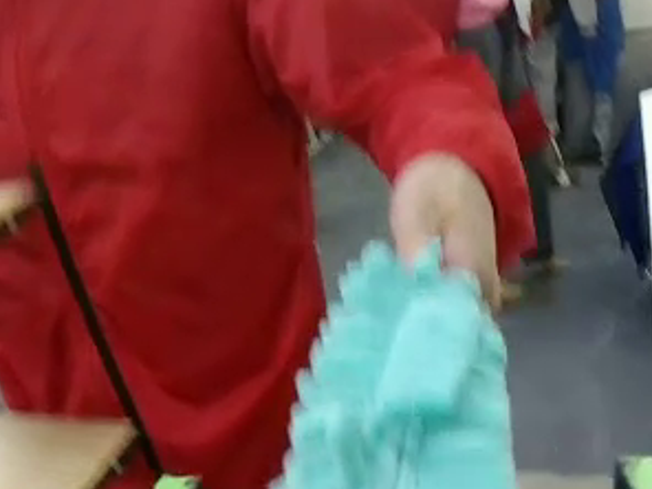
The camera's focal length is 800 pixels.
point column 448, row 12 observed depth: 211.6 cm
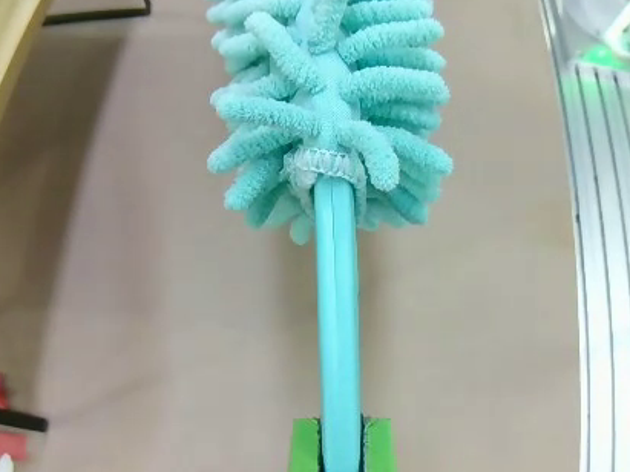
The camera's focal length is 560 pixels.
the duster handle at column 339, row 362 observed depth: 12.3 cm
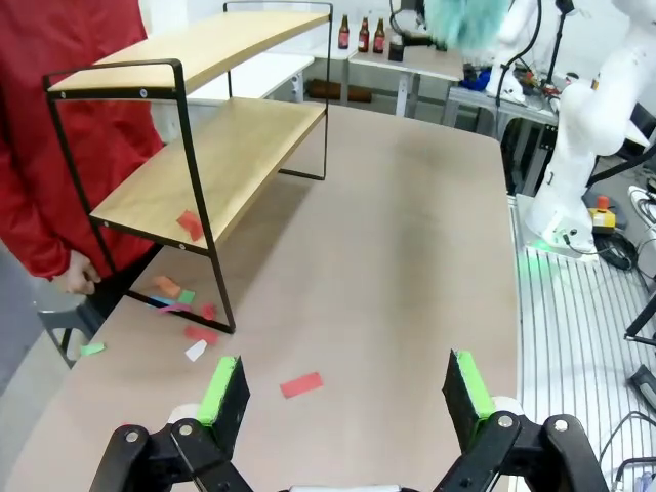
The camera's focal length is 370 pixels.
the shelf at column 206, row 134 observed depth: 56.7 cm
